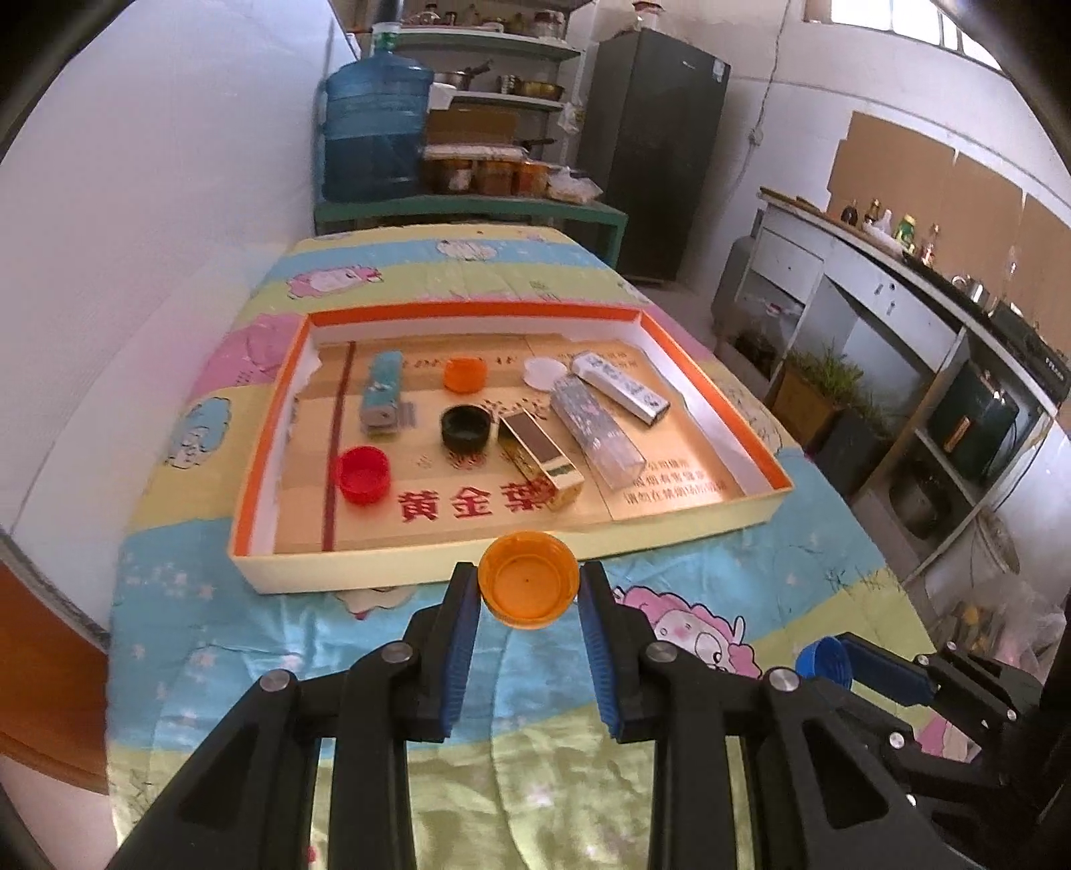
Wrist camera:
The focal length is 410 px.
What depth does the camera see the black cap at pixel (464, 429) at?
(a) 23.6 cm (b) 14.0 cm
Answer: a
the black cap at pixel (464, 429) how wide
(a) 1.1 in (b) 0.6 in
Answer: a
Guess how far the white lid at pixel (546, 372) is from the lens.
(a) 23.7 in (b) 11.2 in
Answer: b
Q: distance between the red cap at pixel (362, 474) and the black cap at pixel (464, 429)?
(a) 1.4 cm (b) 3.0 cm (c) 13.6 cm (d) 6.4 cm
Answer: d
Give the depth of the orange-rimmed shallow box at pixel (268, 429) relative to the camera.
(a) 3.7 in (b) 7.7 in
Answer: b
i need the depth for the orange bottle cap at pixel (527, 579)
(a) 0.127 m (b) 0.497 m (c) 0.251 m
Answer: a
